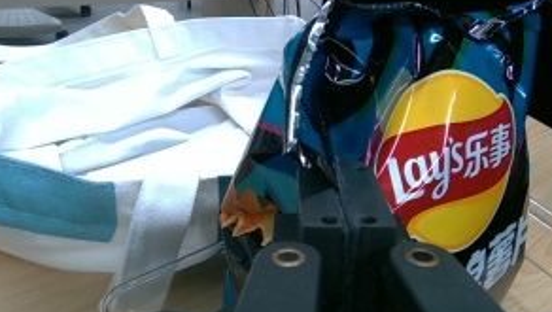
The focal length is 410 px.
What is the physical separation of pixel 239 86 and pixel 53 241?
229 millimetres

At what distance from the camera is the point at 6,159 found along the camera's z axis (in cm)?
17.8

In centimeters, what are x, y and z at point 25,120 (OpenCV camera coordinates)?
(-18.9, -2.7, 31.5)

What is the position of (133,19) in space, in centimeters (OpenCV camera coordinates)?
(-14.3, -13.7, 42.1)

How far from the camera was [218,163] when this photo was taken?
1.165 feet

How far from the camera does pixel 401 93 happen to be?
13.1 centimetres

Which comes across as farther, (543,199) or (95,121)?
(543,199)

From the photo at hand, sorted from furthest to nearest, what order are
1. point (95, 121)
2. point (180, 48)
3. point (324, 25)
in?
point (180, 48) > point (95, 121) > point (324, 25)

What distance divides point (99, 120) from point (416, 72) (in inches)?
11.20

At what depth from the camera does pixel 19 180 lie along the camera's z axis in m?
0.18

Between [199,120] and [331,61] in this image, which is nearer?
[331,61]

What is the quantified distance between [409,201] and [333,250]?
0.06 meters

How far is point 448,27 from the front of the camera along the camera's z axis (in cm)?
13.8

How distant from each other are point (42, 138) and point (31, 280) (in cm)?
11.5

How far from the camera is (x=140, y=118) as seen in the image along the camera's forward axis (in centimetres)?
35.6

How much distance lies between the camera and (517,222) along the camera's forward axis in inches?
6.57

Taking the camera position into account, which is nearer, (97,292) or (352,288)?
(352,288)

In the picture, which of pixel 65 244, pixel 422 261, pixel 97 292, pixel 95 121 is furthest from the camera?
pixel 95 121

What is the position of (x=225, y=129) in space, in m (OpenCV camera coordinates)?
(-0.047, -0.025, 0.394)

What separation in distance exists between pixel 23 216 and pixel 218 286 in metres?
0.13

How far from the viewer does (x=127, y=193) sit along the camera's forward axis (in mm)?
181

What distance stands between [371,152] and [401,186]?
15 millimetres

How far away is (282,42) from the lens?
378mm
